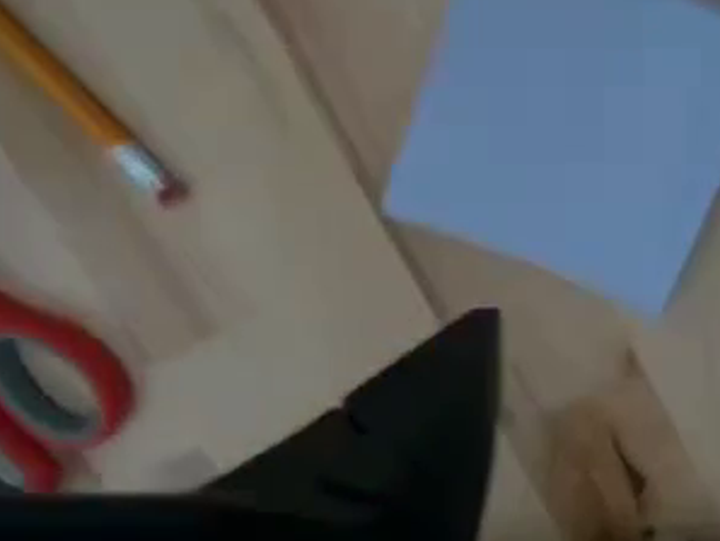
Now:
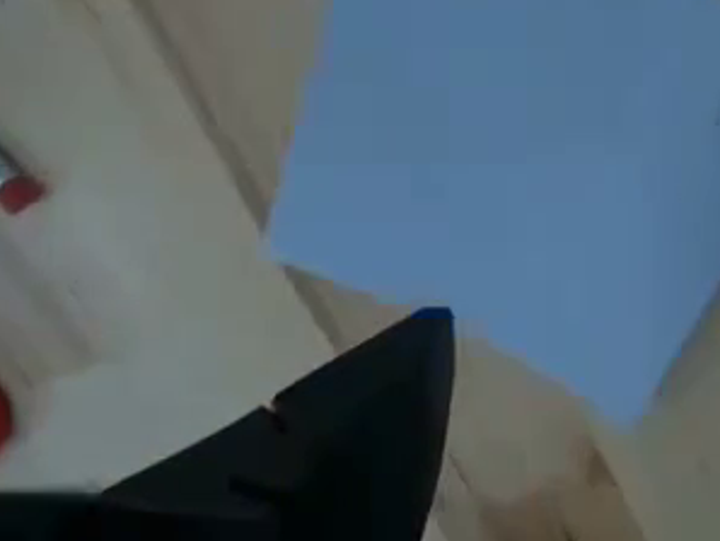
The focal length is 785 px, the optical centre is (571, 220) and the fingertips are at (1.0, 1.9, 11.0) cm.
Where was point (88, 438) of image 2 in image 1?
[202, 405]
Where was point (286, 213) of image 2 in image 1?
[396, 186]
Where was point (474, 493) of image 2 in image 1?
[536, 404]
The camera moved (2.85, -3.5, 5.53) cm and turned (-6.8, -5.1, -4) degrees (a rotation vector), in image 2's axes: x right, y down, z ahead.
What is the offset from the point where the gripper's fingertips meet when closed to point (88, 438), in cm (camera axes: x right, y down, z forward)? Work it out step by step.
Match in image 1: (202, 405)
Lens distortion: small
Without the rotation = (202, 405) rotated by (6.8, 5.1, 4) degrees = (282, 282)
Parallax in x = 282 - 88 = 194 px
Pixels from centre = 282 - 571 = -289 px
Depth = (focal length * move right - pixels from centre * move ahead) / parallax = (785 * 2.85 - (-289) * 5.53) / 194 = (2237.25 - (-1598.17)) / 194 = 3835.42 / 194 = 19.8 cm
Right of the camera ≈ -12.3 cm
Down from the camera ≈ 5.6 cm
From the fingertips = (right, down, depth) - fingertips = (-12.3, 5.6, 19.8) - (1.0, 1.9, 11.0) = (-13.3, 3.7, 8.8) cm
Between the fingers? no
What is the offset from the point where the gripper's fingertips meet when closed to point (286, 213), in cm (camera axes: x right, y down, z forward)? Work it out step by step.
Match in image 1: (396, 186)
Lens distortion: small
Without the rotation = (396, 186) rotated by (6.8, 5.1, 4) degrees = (472, 83)
Parallax in x = 472 - 286 = 186 px
Pixels from centre = 472 - 571 = -99 px
Depth = (focal length * move right - pixels from centre * move ahead) / parallax = (785 * 2.85 - (-99) * 5.53) / 186 = (2237.25 - (-547.47)) / 186 = 2784.72 / 186 = 15.0 cm
Right of the camera = (x - centre x) * depth / focal length = (286 - 571) * 15.0 / 785 = -5.4 cm
Down from the camera = (y - centre y) * depth / focal length = (213 - 220) * 15.0 / 785 = -0.1 cm
From the fingertips = (right, down, depth) - fingertips = (-5.4, -0.1, 15.0) - (1.0, 1.9, 11.0) = (-6.4, -2.0, 4.0) cm
Between the fingers? no
